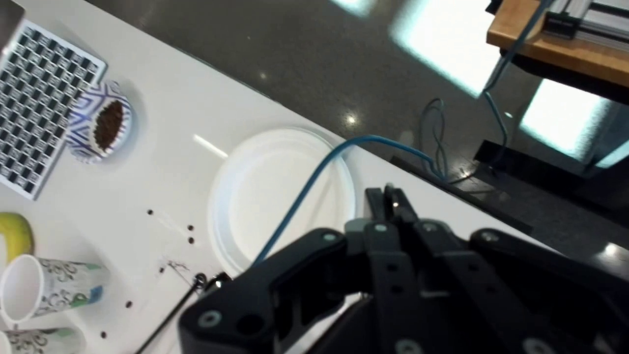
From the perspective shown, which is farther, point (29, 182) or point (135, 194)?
point (29, 182)

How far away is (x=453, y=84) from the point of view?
134.0 cm

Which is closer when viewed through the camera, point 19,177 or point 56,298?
point 56,298

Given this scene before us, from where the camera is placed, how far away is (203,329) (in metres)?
0.083

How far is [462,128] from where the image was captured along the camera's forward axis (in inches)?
51.06

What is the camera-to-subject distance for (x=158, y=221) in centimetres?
57.9

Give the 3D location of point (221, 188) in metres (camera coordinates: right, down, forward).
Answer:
(-0.140, 0.015, 0.527)

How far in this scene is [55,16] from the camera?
0.820 metres

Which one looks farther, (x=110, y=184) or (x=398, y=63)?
(x=398, y=63)

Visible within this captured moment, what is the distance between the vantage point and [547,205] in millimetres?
1174

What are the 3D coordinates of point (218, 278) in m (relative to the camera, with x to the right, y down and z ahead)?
(-0.140, 0.142, 0.510)

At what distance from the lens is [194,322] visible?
0.084 meters

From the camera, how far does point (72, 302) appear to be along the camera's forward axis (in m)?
0.532

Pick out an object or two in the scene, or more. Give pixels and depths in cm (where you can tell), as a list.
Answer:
- white plate [224,197]: 52.7 cm
- checkered board [44,98]: 71.5 cm
- blue-patterned bowl [81,115]: 67.1 cm
- blue cable [314,174]

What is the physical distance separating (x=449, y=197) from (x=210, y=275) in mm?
344

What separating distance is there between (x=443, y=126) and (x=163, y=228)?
1066 millimetres

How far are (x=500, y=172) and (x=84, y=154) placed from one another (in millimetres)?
1207

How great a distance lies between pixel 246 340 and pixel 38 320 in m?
0.746
